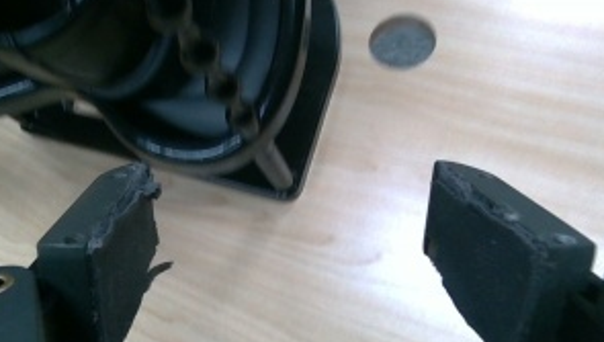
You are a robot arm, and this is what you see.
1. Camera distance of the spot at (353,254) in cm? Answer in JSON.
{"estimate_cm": 30.5}
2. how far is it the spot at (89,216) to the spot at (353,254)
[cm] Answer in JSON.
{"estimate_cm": 24.6}
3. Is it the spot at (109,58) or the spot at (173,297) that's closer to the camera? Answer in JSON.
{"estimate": "spot at (109,58)"}
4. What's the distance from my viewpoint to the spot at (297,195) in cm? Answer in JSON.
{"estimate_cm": 32.2}
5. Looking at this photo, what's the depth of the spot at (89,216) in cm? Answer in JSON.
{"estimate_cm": 7.4}
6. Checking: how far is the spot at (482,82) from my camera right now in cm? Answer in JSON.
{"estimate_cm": 32.9}
